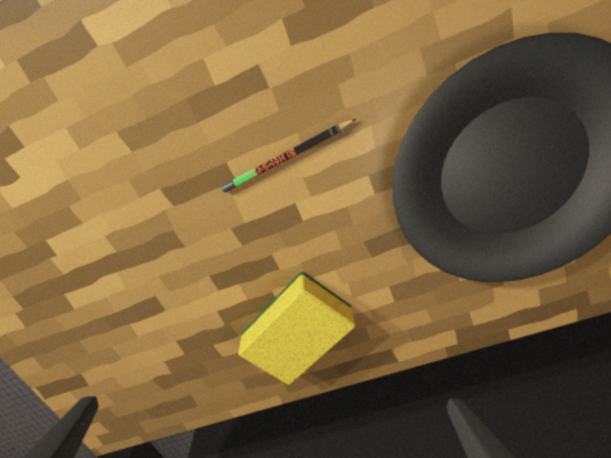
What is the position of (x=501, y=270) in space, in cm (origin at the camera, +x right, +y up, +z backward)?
(19.4, -4.1, -37.5)

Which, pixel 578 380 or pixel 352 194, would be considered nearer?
pixel 352 194

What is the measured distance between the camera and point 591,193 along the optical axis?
34.9 centimetres

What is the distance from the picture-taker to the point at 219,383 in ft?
1.501

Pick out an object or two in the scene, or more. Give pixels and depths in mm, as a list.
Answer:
- sponge (296, 329): 377 mm
- pencil (286, 155): 326 mm
- plate (525, 158): 337 mm

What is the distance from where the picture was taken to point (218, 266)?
1.259 ft

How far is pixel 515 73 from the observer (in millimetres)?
298

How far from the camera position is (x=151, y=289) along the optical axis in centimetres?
39.5

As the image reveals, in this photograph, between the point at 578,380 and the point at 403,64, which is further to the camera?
the point at 578,380

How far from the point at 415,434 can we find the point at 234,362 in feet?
1.134

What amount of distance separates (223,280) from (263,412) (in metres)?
0.476

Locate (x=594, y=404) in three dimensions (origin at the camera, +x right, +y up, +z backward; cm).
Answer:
(40.6, -24.8, -54.7)

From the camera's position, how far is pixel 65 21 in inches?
11.03

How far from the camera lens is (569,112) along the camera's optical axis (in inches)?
12.60

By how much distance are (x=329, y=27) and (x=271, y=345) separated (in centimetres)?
30.5

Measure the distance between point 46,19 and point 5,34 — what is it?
0.039 meters

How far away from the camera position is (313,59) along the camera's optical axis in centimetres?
29.9
